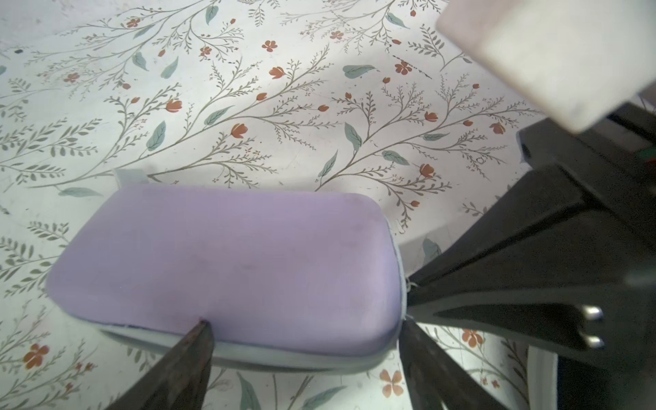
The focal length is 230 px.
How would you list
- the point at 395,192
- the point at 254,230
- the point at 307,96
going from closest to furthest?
1. the point at 254,230
2. the point at 395,192
3. the point at 307,96

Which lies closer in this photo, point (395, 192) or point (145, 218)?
point (145, 218)

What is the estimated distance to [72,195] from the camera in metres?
0.19

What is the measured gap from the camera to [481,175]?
0.578 feet

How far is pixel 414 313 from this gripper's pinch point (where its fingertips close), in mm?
45

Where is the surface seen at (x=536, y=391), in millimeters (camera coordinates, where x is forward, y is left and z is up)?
(125, -123, -96)

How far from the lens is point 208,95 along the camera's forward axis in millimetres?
221

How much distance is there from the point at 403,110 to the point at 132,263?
0.710ft

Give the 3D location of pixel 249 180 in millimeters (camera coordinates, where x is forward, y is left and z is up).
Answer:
(185, 51, 17)

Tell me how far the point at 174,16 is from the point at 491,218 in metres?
0.36

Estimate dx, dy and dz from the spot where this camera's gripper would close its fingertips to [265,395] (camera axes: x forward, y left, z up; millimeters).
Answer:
(37, 27, -54)

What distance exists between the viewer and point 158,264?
0.11 meters

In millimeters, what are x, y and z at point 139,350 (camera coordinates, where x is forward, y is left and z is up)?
(145, 108, -88)

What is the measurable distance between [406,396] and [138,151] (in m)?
0.26

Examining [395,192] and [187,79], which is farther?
[187,79]

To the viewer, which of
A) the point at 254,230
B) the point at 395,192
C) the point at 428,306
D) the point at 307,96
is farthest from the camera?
the point at 307,96

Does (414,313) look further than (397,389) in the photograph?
No

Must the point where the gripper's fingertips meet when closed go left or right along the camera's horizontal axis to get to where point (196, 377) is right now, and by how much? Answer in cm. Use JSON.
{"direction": "left", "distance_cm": 4.1}

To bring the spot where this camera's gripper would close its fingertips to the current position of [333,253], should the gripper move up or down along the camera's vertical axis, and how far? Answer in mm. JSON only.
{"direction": "up", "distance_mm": 29}

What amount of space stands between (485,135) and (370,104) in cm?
9.8

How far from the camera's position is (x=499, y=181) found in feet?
0.57

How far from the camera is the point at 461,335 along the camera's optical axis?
13.9cm

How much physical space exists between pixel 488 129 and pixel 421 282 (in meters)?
0.16

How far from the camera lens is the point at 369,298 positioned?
0.301 ft

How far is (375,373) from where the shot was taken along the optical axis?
13.4 cm

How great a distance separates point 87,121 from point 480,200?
13.66 inches

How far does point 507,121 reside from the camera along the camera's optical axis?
0.19 meters
